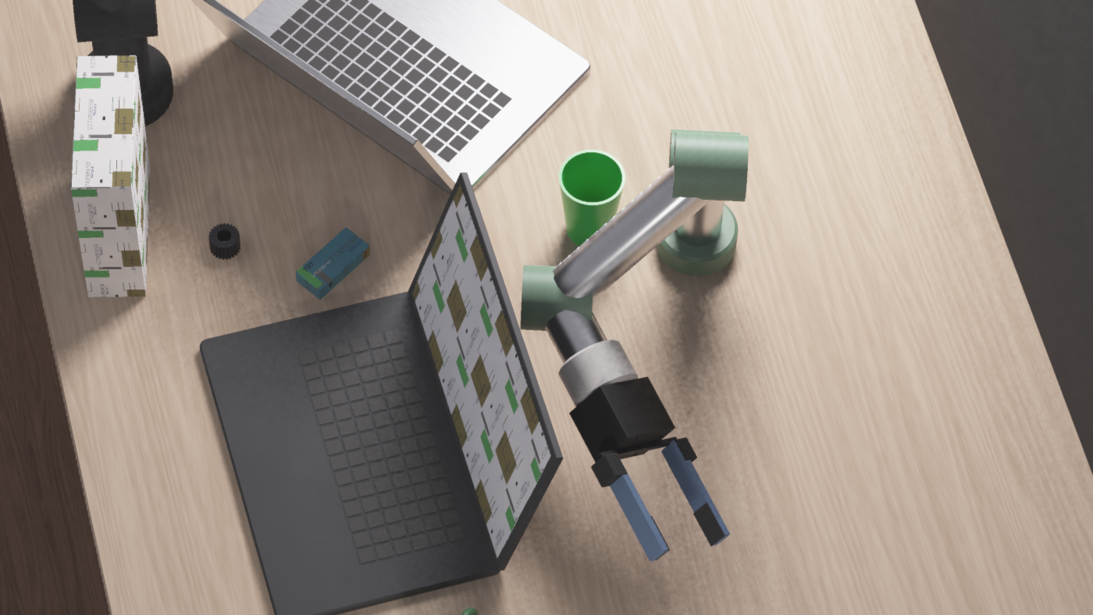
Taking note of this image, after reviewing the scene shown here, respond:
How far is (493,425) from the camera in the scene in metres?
3.857

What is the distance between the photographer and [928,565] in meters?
3.905

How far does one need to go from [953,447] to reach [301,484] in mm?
690

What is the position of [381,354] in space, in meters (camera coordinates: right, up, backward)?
(-0.176, -0.050, -4.010)

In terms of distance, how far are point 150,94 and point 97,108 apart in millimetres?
234

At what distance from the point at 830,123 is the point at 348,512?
2.386 ft

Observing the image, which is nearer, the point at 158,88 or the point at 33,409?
the point at 158,88

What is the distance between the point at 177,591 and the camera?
387.1cm

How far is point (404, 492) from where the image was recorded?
3.923 metres

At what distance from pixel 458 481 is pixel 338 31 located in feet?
1.947

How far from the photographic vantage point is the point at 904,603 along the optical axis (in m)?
3.881

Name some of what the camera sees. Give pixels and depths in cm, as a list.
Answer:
- laptop (388, 432): 396.0 cm

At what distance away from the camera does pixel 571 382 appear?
383.3 centimetres

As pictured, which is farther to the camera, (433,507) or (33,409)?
(33,409)

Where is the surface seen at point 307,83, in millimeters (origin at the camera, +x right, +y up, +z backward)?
(-259, 243, -4081)

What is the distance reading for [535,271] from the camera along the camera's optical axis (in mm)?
3863

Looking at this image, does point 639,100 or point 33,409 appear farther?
point 33,409

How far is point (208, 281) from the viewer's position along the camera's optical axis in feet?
13.349
